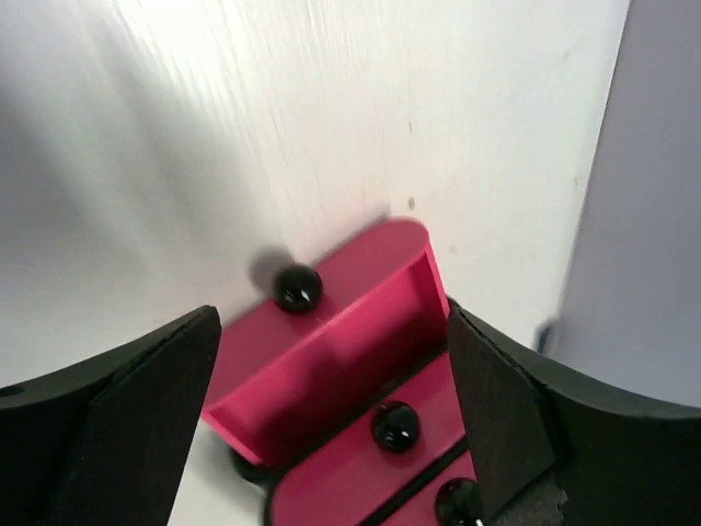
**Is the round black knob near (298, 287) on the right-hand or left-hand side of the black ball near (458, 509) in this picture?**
left

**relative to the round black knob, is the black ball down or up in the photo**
down

